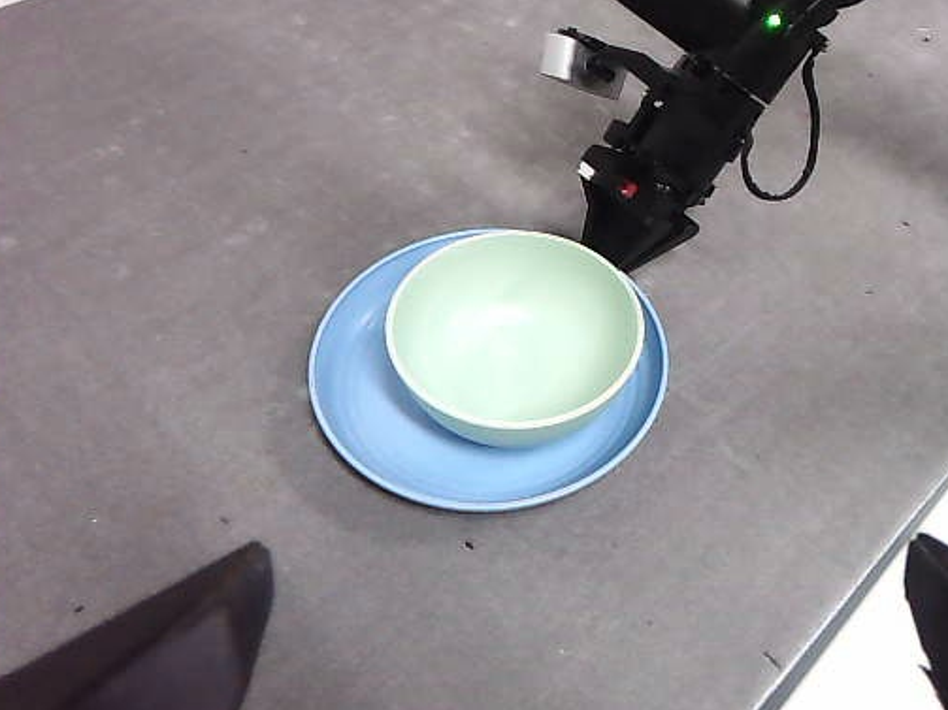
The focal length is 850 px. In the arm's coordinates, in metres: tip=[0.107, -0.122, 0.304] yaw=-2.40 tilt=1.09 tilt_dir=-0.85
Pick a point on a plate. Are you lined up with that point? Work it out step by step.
Plate: at (362, 413)
Spot straight below the gripper: below the picture
Error right in the picture ≈ -0.118 m
Error up in the picture ≈ 0.234 m
Picture right, in the arm's axes = (cos(yaw), sin(yaw)) = (cos(-2.40), sin(-2.40)) = (-0.737, -0.675)
Picture up, in the arm's axes = (-sin(yaw), cos(yaw)) = (0.675, -0.737)
Move = error right × picture right + error up × picture up = -0.118 × (-0.737, -0.675) + 0.234 × (0.675, -0.737) = (0.245, -0.093) m
Target = tip + move = (0.107, -0.122) + (0.245, -0.093) = (0.352, -0.215) m
Distance to move = √(0.245² + (-0.093)²) = 0.262 m
Lined up (within 0.02 m)? 0.262 ≥ 0.02, so no
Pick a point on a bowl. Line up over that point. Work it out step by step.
Bowl: at (513, 334)
Spot straight below the gripper: below the picture
Error right in the picture ≈ -0.038 m
Error up in the picture ≈ 0.295 m
Picture right, in the arm's axes = (cos(yaw), sin(yaw)) = (cos(-2.40), sin(-2.40)) = (-0.737, -0.675)
Picture up, in the arm's axes = (-sin(yaw), cos(yaw)) = (0.675, -0.737)
Move = error right × picture right + error up × picture up = -0.038 × (-0.737, -0.675) + 0.295 × (0.675, -0.737) = (0.227, -0.192) m
Target = tip + move = (0.107, -0.122) + (0.227, -0.192) = (0.334, -0.314) m
Distance to move = √(0.227² + (-0.192)²) = 0.297 m
Lined up already (within 0.02 m)? 0.297 ≥ 0.02, so no
